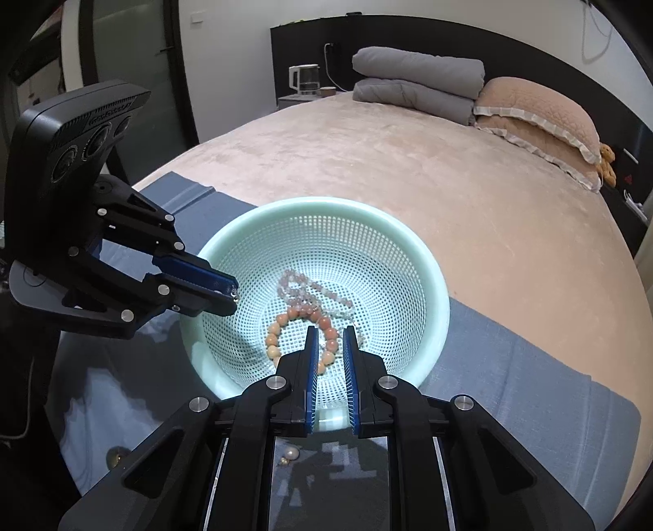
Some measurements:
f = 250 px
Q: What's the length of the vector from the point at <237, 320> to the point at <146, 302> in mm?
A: ~130 millimeters
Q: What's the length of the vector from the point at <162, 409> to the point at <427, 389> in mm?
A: ~256 millimeters
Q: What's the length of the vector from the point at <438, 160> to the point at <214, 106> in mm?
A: ~1682 millimeters
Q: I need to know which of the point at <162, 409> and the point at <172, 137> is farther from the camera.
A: The point at <172, 137>
